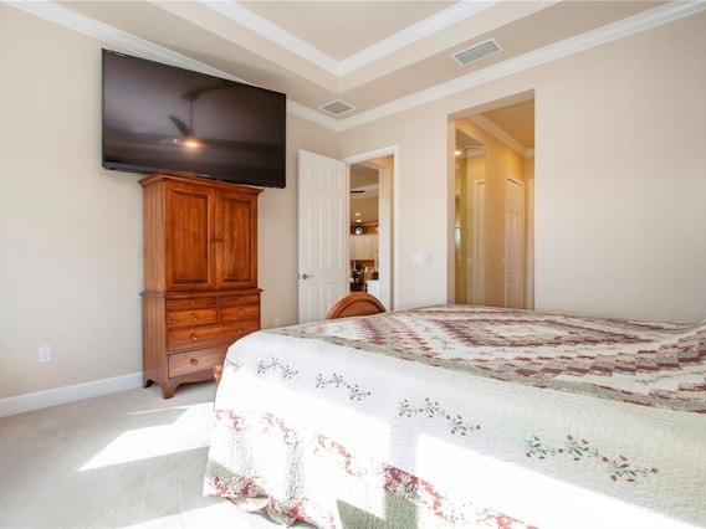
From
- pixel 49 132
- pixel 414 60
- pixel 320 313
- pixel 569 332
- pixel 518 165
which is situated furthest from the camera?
pixel 518 165

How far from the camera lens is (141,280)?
3.06 metres

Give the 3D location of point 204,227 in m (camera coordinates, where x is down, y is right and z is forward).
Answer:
(-0.31, -1.24, 2.99)

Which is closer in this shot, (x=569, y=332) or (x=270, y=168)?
(x=569, y=332)

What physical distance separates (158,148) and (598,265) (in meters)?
3.62

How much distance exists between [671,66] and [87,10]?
4.19 metres

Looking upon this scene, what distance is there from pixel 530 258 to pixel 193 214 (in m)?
5.25

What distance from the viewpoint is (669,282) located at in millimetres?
2474

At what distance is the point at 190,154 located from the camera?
3077 mm

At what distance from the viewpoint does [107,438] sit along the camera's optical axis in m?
2.07

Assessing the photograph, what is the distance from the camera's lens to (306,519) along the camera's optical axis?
121 centimetres

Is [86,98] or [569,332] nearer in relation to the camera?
[569,332]

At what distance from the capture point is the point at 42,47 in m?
2.58

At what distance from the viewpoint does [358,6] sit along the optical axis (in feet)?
9.53

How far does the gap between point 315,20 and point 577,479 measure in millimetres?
3550

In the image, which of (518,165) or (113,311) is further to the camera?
(518,165)

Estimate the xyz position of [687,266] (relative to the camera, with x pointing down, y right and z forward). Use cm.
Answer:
(1, 228, 241)

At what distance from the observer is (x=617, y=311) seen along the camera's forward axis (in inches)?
105

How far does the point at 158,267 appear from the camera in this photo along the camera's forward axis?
282 centimetres

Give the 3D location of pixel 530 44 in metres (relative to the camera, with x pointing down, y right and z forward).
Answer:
(-1.80, 1.44, 2.89)

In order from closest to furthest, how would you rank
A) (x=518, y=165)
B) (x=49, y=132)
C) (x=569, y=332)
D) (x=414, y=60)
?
(x=569, y=332) < (x=49, y=132) < (x=414, y=60) < (x=518, y=165)

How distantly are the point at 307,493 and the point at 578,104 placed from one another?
10.8ft

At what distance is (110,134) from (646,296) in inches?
163
